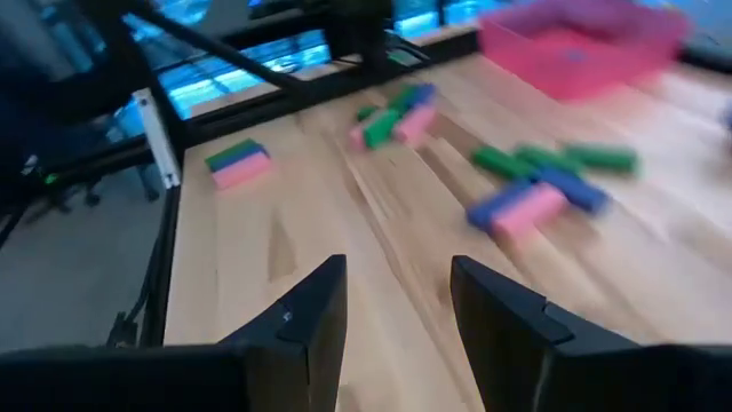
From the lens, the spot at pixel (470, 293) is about 9.1 cm away.
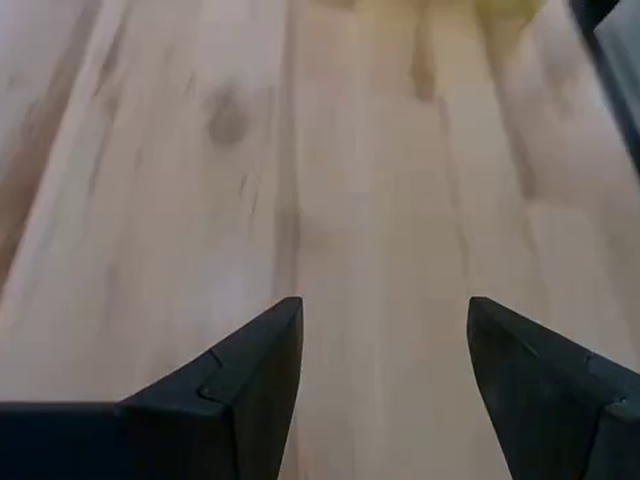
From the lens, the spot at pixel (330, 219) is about 19.0 cm away.
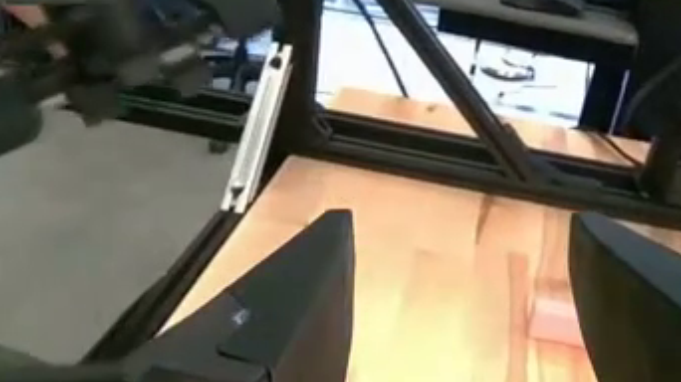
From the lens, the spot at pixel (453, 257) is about 50.4 cm away.
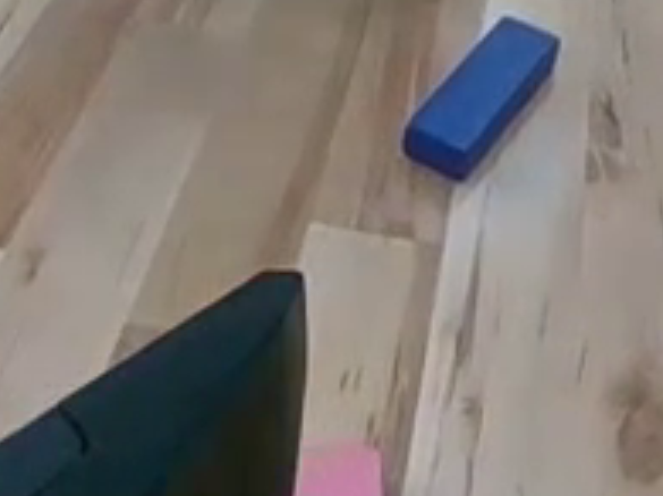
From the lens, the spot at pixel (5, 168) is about 37.1 cm away.
